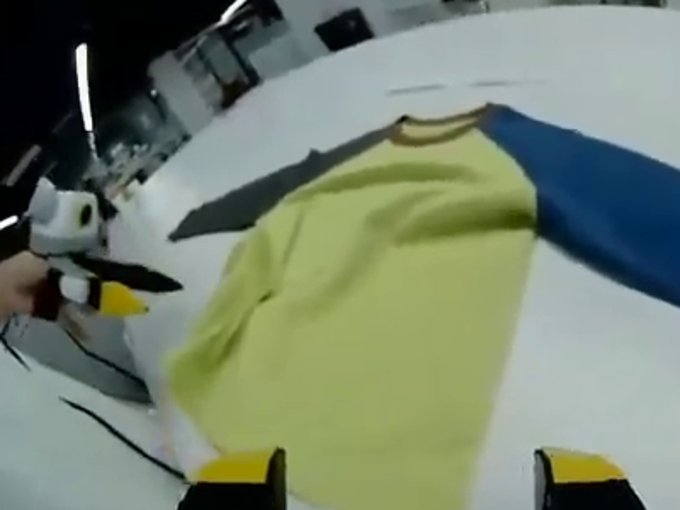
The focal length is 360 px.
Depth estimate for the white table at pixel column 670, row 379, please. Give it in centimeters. 10.8 centimeters.
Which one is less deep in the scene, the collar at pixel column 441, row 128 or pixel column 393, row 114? The collar at pixel column 441, row 128.
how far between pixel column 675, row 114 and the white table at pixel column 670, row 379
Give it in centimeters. 28.4 centimeters.
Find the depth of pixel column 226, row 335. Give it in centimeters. 29.2 centimeters.
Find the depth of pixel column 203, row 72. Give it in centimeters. 495.8 centimeters.
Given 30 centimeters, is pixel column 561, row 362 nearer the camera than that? Yes.
